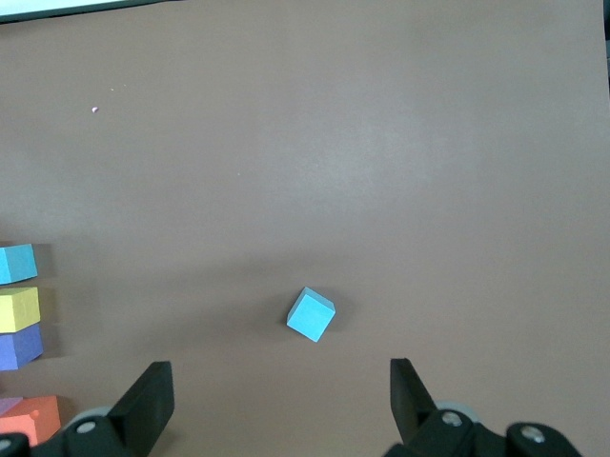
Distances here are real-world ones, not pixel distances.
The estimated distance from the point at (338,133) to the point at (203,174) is 24.7 cm.
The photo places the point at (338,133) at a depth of 64.4 cm.
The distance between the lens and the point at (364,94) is 64.0 cm.
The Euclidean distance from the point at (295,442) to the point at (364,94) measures 64.4 cm.
